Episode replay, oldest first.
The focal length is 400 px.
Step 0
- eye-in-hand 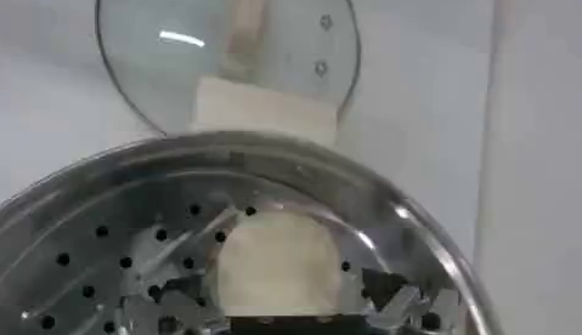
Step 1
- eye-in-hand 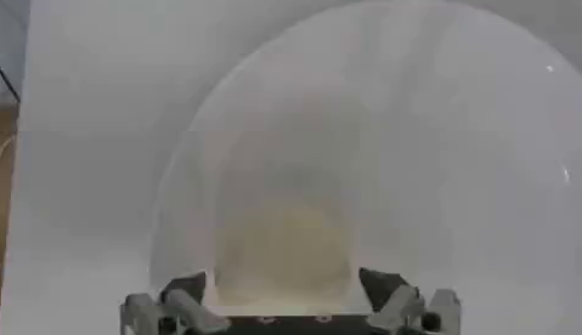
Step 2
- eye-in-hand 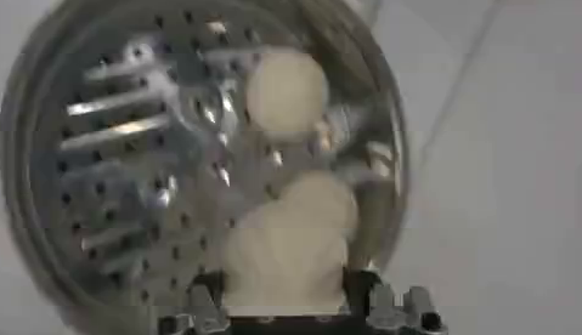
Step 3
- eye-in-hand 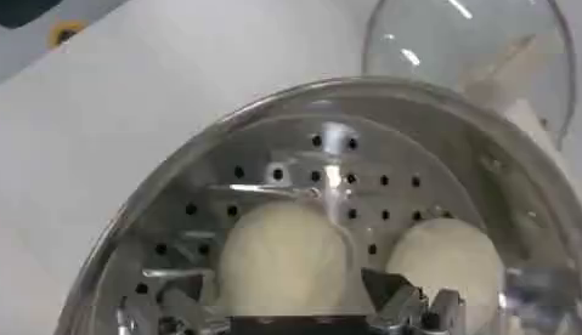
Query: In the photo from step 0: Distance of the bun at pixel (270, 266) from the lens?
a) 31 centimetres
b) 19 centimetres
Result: b)
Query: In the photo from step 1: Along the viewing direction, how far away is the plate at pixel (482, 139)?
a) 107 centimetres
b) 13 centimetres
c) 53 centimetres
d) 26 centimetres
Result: d)
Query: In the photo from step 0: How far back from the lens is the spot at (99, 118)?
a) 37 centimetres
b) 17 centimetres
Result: a)
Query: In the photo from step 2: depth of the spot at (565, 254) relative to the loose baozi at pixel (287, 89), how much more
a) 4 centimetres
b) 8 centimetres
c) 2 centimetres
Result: b)
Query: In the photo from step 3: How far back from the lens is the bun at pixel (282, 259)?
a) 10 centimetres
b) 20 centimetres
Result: b)
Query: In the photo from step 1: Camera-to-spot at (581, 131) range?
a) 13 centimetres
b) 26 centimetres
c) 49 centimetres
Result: b)
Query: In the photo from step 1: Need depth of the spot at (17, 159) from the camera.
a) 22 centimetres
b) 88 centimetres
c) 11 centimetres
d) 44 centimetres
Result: a)
